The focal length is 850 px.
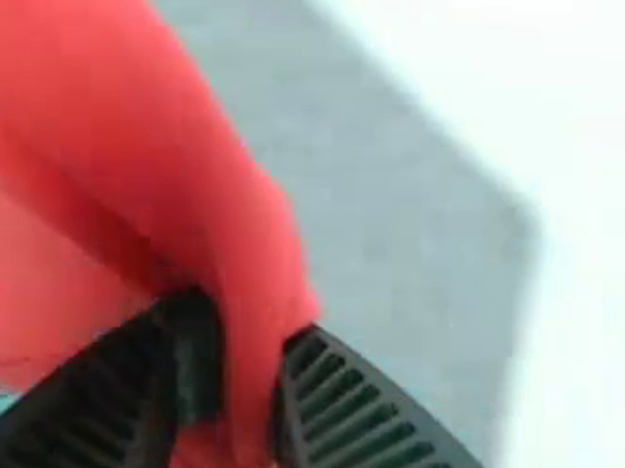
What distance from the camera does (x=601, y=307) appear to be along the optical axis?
2.214ft

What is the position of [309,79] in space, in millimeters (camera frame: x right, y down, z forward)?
(-2, -96, 521)

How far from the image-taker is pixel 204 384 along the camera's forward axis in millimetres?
125

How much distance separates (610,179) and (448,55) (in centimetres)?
16.0

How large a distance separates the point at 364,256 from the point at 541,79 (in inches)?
7.73

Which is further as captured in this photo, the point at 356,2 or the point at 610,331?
the point at 610,331

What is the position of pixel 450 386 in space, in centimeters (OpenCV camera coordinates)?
(9.0, 9.9, 56.5)

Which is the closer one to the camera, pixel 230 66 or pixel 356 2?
pixel 230 66

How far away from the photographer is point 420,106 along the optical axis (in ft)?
1.957

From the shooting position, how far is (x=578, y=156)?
2.119ft

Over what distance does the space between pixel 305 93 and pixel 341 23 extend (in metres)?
0.067

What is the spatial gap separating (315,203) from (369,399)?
1.308ft

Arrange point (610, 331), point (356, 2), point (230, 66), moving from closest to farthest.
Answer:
1. point (230, 66)
2. point (356, 2)
3. point (610, 331)

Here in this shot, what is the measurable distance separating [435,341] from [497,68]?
203 millimetres

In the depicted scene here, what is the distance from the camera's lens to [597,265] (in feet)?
2.237

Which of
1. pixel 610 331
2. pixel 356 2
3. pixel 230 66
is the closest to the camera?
pixel 230 66

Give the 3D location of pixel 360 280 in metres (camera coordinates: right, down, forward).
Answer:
(0.029, 0.029, 0.522)

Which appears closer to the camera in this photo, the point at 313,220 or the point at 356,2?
the point at 313,220

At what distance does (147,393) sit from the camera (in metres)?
0.108

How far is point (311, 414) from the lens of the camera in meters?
0.108

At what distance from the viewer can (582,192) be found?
0.668 meters

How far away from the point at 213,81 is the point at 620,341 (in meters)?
0.390

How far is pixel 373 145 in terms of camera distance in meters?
0.553
